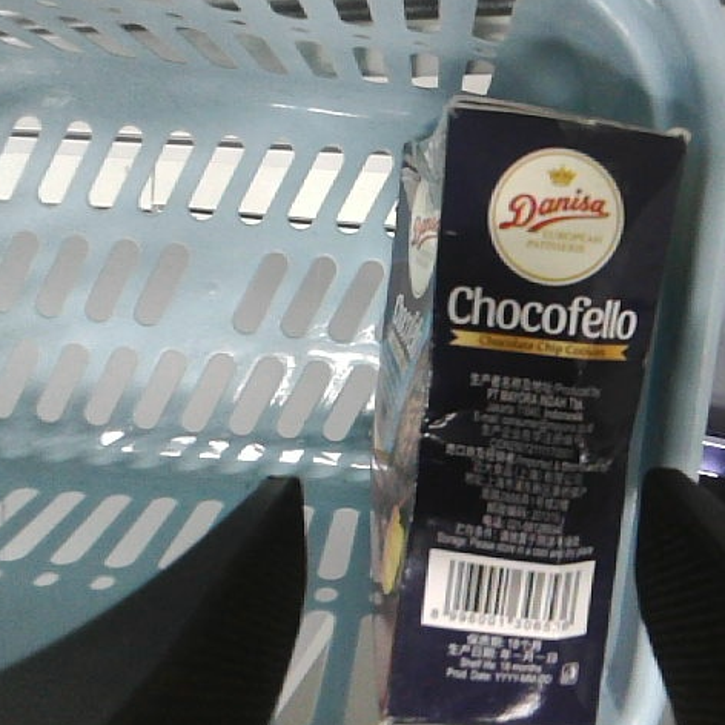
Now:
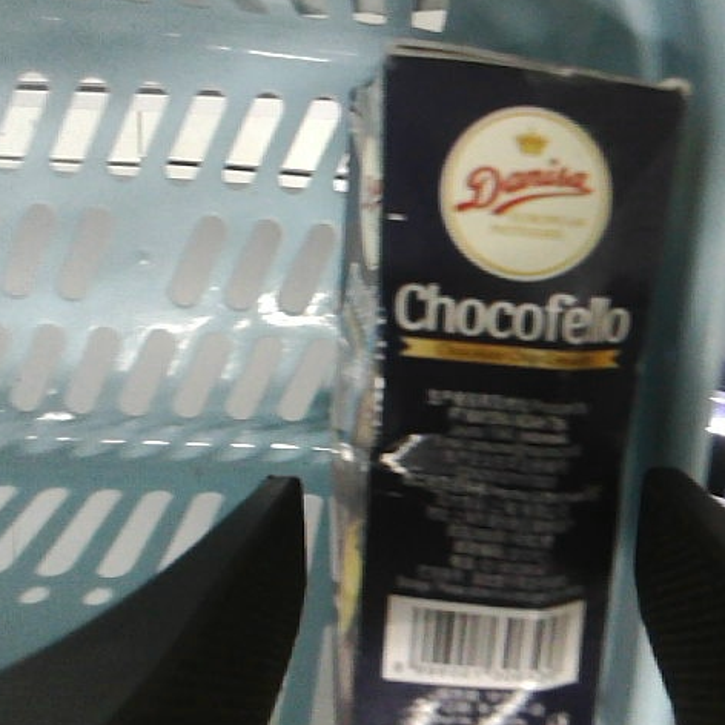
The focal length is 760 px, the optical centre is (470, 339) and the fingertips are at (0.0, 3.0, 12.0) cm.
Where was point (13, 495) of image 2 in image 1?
[82, 499]
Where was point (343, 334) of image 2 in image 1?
[386, 358]
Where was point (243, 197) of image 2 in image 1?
[304, 236]
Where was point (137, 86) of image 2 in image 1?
[218, 140]
